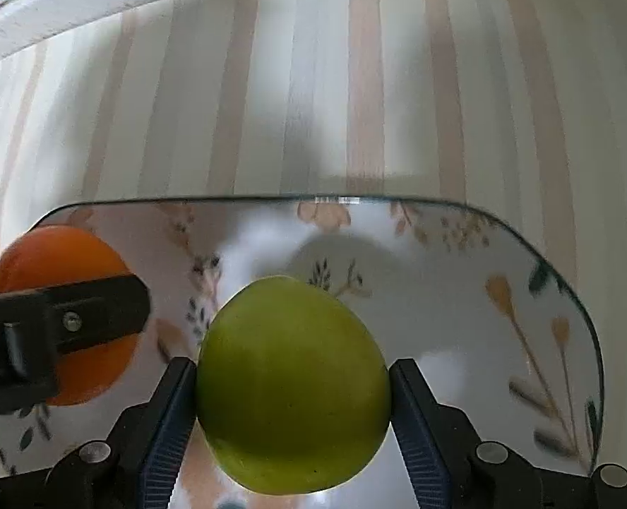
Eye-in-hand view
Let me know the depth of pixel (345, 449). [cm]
roughly 9.8 cm
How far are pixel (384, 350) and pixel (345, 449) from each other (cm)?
roughly 6.3 cm
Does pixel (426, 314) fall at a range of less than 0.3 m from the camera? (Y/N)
Y
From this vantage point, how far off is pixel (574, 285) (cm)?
roughly 15.2 cm
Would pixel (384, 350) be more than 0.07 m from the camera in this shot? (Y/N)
Y
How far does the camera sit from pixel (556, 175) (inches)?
roughly 6.3 in
